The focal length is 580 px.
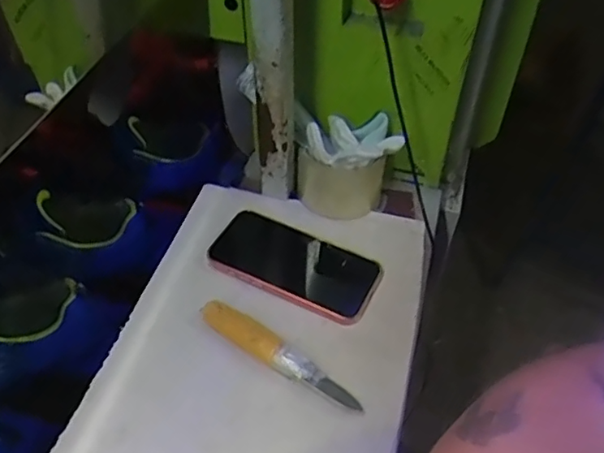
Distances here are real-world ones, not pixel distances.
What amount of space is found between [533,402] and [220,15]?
49.1cm

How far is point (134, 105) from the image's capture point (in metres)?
0.74

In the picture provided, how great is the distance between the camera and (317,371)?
0.50 m

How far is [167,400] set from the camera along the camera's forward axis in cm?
49.9

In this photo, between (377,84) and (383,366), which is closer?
(383,366)

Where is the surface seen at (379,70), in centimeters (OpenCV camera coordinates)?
(8.1, -16.3, 60.5)

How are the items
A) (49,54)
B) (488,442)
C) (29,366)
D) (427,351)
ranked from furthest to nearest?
(427,351)
(49,54)
(29,366)
(488,442)

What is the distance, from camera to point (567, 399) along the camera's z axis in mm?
305

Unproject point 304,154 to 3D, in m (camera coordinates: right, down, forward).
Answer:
(0.002, -0.078, 0.629)

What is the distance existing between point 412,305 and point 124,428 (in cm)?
27.4

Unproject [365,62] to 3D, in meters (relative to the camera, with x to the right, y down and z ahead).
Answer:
(0.067, -0.174, 0.616)

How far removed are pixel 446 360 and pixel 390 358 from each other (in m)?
1.00

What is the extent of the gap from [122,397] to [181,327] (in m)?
0.08

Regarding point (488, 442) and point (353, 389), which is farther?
point (353, 389)

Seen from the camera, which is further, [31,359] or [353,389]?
[31,359]

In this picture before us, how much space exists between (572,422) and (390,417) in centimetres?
19.7

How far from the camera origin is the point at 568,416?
297 mm

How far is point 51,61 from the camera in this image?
720 millimetres

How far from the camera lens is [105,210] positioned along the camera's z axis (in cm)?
62.9

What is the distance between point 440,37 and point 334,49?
0.405ft

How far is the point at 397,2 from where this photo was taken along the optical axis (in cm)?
55.2

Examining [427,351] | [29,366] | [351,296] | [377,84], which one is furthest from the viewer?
[427,351]

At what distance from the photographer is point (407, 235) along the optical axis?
626mm
